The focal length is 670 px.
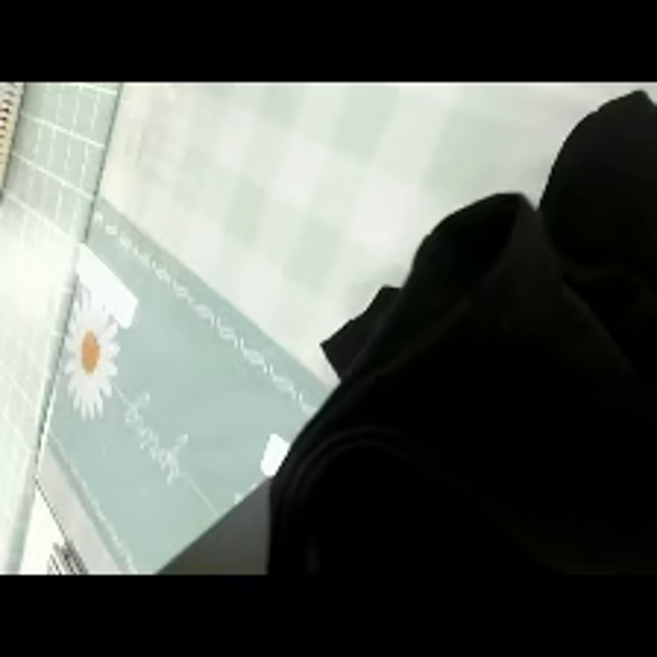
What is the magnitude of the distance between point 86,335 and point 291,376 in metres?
0.324

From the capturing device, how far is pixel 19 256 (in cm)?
82.6

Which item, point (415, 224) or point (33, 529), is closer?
point (415, 224)

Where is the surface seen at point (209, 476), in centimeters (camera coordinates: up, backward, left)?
(-8.0, -48.1, 5.4)

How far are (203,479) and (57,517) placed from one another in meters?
0.310

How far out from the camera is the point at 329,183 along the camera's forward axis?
383 millimetres

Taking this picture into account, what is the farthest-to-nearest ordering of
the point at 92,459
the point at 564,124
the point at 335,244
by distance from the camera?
the point at 92,459 → the point at 335,244 → the point at 564,124

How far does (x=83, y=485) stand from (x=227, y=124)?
1.263 ft

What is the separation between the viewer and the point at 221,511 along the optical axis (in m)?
0.469

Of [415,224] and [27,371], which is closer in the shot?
[415,224]

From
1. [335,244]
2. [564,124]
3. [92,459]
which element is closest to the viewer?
[564,124]

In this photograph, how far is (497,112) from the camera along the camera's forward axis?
0.976 ft

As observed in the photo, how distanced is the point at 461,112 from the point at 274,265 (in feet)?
0.498

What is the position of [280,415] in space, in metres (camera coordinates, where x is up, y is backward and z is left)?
(-0.031, -0.415, 0.003)

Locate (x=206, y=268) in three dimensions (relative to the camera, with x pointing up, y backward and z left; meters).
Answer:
(0.070, -0.486, 0.057)

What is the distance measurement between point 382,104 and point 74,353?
1.452 ft

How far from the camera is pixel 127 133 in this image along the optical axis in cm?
58.8

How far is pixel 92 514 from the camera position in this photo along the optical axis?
64.9 cm

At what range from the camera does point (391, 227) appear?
1.133 ft

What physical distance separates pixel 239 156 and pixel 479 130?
0.195 metres

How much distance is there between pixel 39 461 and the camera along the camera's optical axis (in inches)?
30.29

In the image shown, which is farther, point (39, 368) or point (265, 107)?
point (39, 368)

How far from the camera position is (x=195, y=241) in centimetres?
49.9
